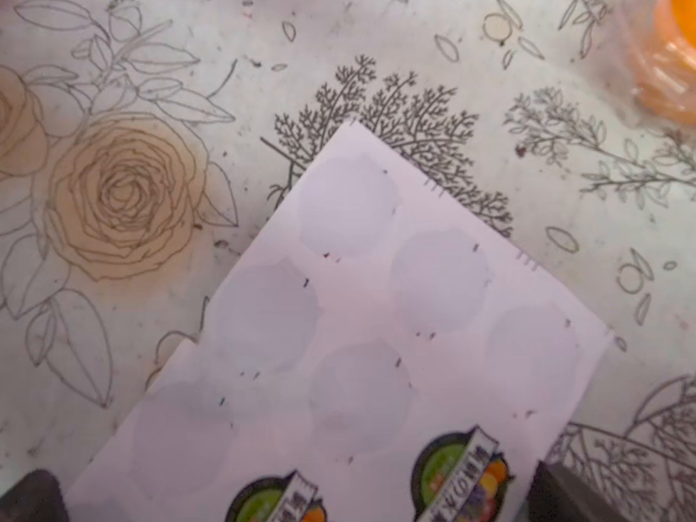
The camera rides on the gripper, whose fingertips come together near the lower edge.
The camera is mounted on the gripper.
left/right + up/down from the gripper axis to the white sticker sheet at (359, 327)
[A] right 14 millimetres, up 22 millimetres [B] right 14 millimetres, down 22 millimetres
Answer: A
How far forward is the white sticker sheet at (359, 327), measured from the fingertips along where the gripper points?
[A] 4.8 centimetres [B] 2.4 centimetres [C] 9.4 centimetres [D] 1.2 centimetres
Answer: B
